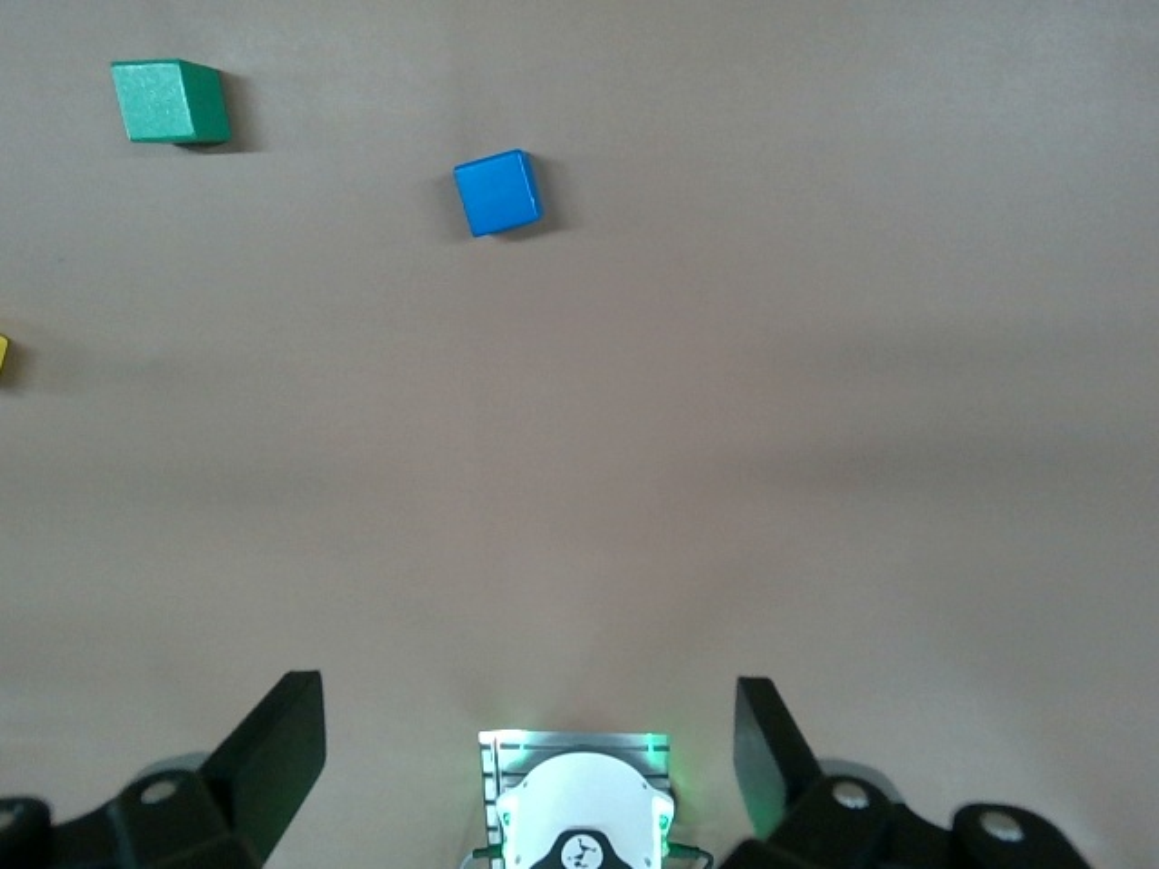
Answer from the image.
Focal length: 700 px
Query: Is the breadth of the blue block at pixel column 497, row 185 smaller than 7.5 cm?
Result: Yep
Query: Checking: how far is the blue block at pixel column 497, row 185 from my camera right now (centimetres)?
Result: About 48.8 cm
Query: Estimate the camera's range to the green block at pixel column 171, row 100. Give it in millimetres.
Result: About 468 mm
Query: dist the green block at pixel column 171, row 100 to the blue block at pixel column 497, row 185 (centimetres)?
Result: About 22.5 cm
